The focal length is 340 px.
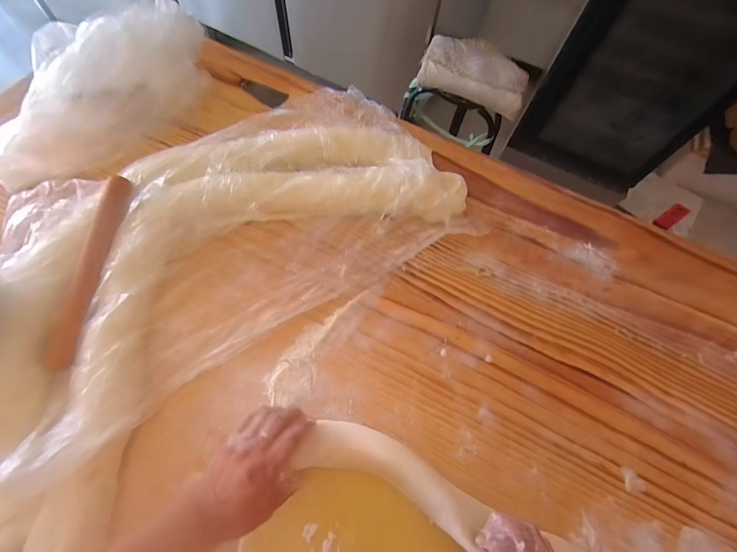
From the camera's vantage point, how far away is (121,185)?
487mm

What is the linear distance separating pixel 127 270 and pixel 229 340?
0.16 metres

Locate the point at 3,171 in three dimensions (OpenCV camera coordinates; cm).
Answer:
(-55.1, -15.8, 51.4)

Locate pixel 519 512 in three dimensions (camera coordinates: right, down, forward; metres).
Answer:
(0.182, 0.286, 0.412)

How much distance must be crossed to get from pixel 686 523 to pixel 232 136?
0.81 meters

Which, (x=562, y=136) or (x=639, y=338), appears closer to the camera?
(x=639, y=338)

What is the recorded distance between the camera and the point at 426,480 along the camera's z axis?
0.38m

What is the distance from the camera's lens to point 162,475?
0.39 metres

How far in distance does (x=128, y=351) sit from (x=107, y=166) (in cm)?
32.7

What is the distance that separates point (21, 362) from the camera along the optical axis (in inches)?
15.88

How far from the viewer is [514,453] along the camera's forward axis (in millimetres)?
441

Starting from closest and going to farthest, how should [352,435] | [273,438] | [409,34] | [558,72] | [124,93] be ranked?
[273,438] → [352,435] → [124,93] → [558,72] → [409,34]

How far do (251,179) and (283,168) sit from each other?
0.177 ft

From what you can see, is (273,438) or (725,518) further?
(725,518)

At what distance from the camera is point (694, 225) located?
3.918ft

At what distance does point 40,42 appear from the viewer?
58.2 cm

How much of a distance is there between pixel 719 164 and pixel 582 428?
4.086ft

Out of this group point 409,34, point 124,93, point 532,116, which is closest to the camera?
point 124,93

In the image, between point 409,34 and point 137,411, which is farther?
point 409,34

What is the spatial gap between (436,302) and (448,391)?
0.13 m

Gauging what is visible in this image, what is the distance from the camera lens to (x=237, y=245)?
0.54m

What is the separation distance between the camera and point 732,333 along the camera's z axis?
1.677 ft

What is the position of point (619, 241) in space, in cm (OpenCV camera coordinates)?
(42.3, -5.8, 57.6)
